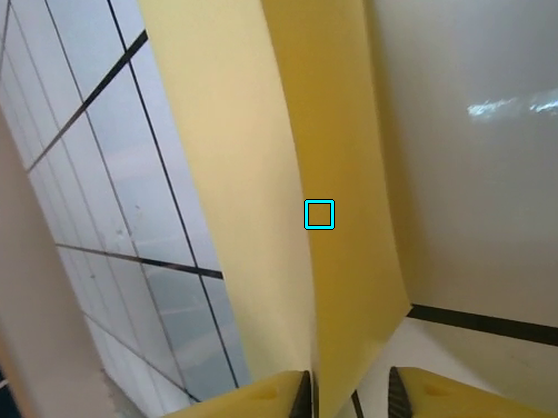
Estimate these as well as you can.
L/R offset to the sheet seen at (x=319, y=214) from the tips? Close to 0.6 cm left.
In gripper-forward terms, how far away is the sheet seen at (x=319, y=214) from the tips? I'd say 1.3 cm.
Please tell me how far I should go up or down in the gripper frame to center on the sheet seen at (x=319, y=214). It's 3.5 cm up.
